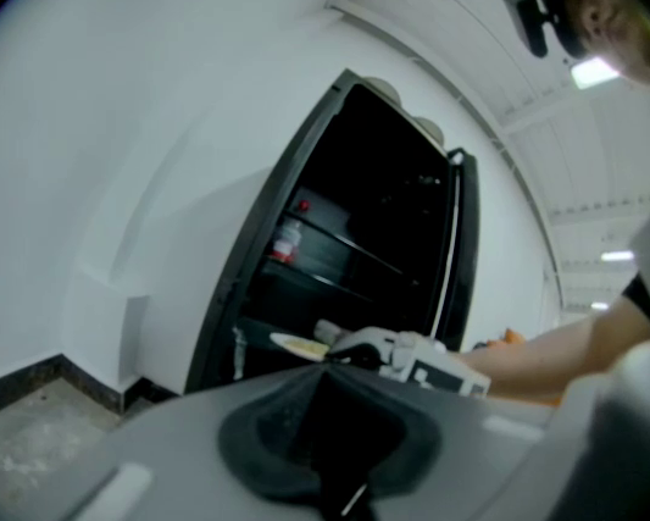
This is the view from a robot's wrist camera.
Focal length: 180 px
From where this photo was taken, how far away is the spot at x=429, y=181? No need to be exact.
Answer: Estimated at 42 centimeters.
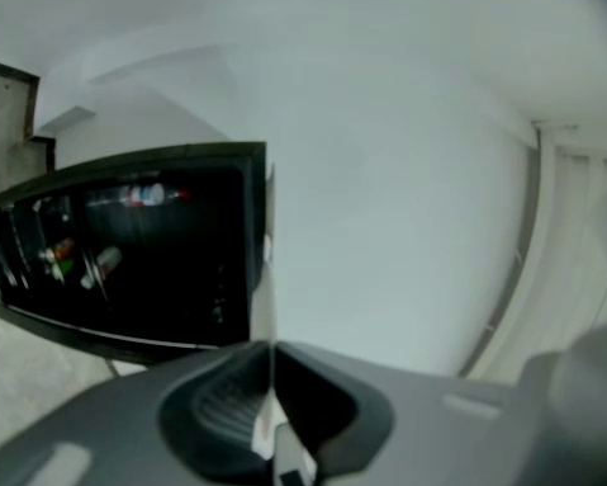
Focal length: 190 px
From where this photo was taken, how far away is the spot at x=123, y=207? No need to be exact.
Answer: Estimated at 44 centimeters.
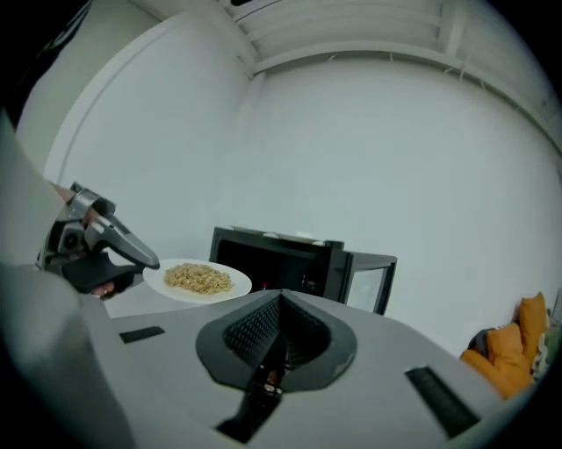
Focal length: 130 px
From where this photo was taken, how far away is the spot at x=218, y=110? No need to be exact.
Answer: Estimated at 81 centimeters.
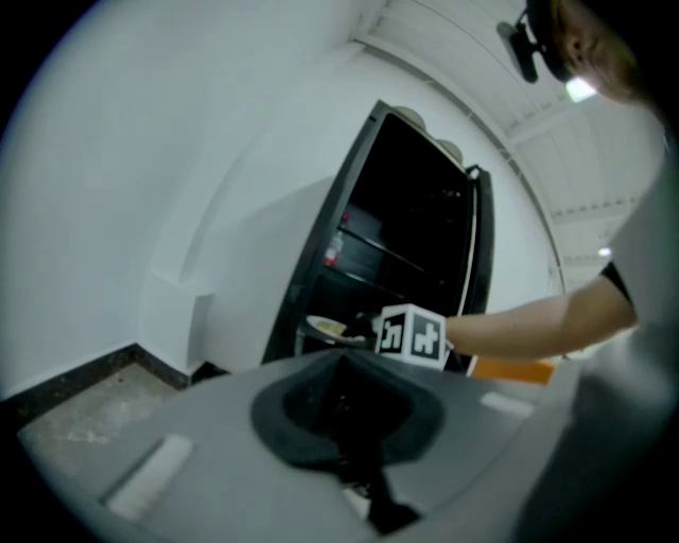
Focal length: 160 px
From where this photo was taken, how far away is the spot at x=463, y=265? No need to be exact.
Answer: Estimated at 33 centimeters.
